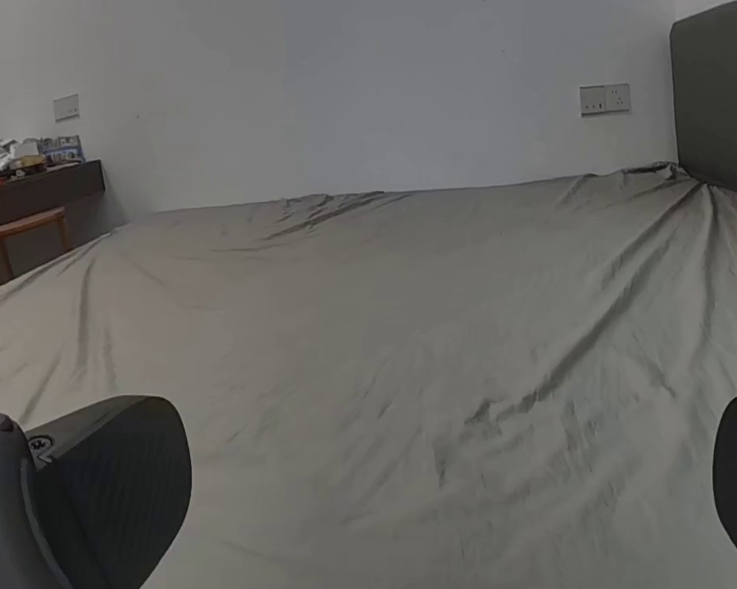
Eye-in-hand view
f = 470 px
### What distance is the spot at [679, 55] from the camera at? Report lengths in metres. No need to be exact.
Approximately 1.08 m

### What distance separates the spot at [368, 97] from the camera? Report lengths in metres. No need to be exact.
Approximately 1.44 m

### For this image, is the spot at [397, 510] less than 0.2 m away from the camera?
No

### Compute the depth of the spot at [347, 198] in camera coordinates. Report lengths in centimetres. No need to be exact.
Approximately 154 cm

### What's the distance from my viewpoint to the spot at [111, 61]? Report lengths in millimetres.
Approximately 1570 mm

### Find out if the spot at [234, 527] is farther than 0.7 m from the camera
No

